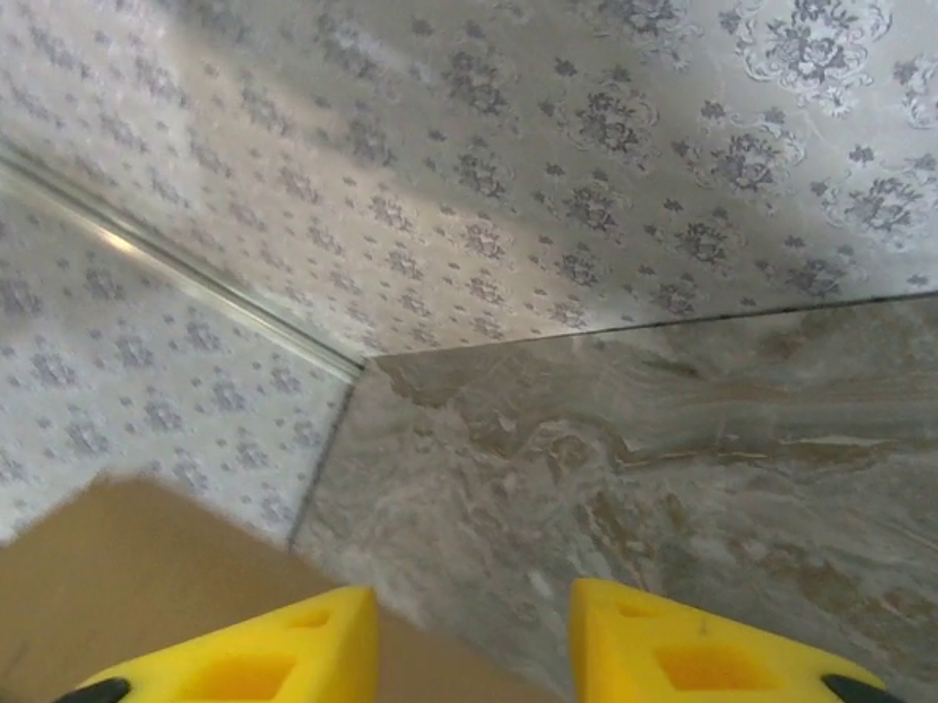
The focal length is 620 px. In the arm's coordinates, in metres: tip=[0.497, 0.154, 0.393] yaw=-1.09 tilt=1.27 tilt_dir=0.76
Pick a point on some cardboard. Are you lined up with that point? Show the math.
Cardboard: at (130, 571)
Going straight down, the gripper lands: below the picture
Error right in the picture ≈ -0.066 m
Error up in the picture ≈ 0.018 m
Picture right, in the arm's axes = (cos(yaw), sin(yaw)) = (cos(-1.09), sin(-1.09)) = (0.462, -0.887)
Picture up, in the arm's axes = (-sin(yaw), cos(yaw)) = (0.887, 0.462)
Move = error right * picture right + error up * picture up = -0.066 * (0.462, -0.887) + 0.018 * (0.887, 0.462) = (-0.015, 0.067) m
Target = tip + move = (0.497, 0.154) + (-0.015, 0.067) = (0.482, 0.221) m
Distance to move = sqrt((-0.015)^2 + 0.067^2) = 0.069 m
Lined up (within 0.02 m)? 0.069 >= 0.02, so no
